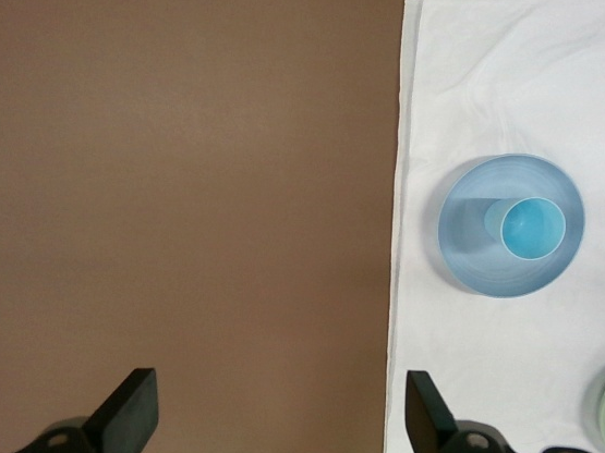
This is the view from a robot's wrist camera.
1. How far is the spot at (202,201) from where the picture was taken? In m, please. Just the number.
0.607
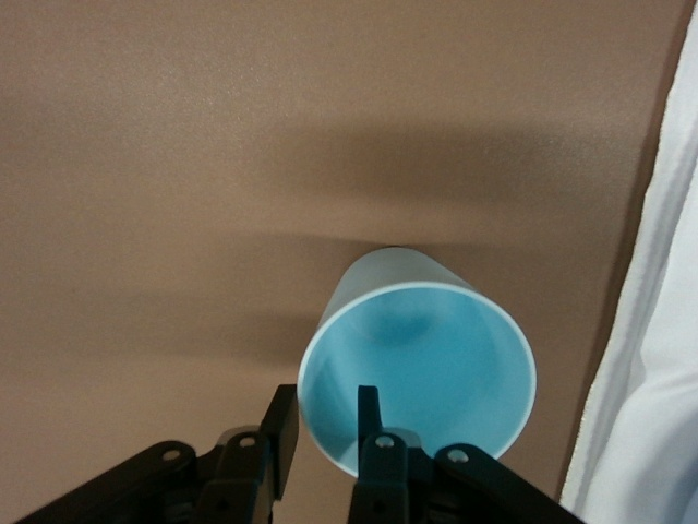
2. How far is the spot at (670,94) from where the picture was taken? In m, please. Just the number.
0.187
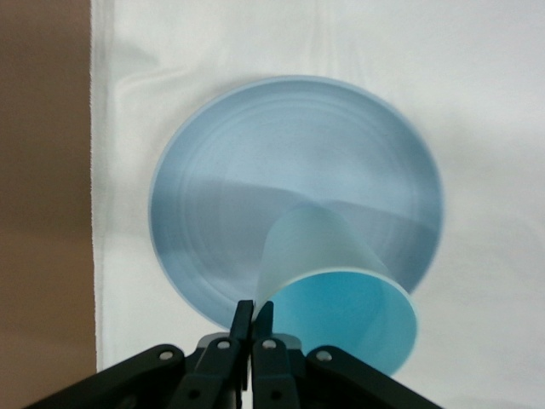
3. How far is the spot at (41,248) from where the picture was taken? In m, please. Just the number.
0.264
